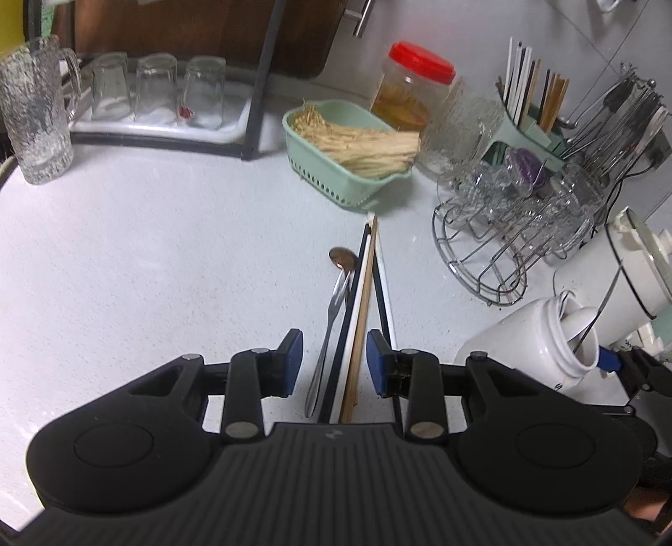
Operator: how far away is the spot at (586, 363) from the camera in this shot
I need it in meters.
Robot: 0.189
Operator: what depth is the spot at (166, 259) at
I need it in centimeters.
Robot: 25.0
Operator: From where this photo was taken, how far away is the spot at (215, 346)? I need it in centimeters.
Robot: 22.7
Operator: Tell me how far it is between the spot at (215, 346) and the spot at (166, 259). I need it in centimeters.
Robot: 9.1
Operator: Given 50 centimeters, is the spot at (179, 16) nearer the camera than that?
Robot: yes
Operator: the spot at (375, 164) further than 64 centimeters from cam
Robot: no
